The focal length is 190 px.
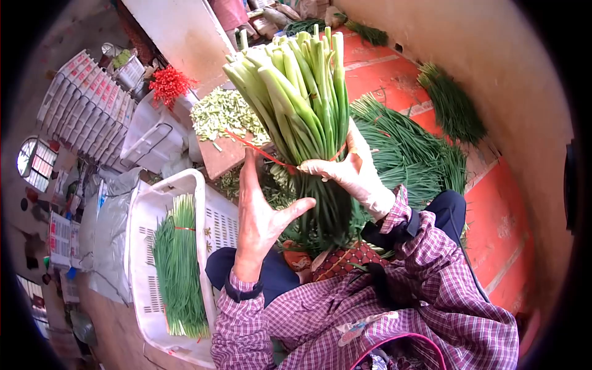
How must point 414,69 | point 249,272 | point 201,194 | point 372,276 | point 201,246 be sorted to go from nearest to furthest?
point 249,272
point 372,276
point 201,246
point 201,194
point 414,69

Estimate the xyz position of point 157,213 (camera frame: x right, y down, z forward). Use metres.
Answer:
(-0.665, 0.134, 0.767)

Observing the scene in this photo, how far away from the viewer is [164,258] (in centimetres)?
65.5

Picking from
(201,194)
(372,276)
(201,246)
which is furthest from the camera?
(201,194)

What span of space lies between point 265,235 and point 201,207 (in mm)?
385

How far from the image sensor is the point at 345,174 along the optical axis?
239mm

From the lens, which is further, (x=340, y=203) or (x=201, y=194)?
(x=201, y=194)

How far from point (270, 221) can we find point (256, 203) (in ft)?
0.098

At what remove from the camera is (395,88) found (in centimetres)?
94.5

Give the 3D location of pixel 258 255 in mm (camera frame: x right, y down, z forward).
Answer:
(-43, 92, 240)

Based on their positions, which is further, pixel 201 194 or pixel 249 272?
pixel 201 194

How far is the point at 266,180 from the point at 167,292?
0.688m

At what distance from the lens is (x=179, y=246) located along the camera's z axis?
0.635 m

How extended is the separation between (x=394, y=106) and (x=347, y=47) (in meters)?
0.836

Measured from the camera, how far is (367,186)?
243 millimetres

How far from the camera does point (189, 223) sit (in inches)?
26.72

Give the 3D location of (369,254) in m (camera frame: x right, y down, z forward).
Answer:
(0.238, 0.203, 0.513)

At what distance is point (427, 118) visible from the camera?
84.1 centimetres

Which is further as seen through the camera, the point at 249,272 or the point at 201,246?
the point at 201,246

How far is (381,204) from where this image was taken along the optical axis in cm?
24.5

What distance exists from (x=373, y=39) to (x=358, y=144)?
5.425 ft

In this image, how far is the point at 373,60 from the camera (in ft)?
3.556

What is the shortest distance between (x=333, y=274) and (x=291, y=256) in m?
0.264
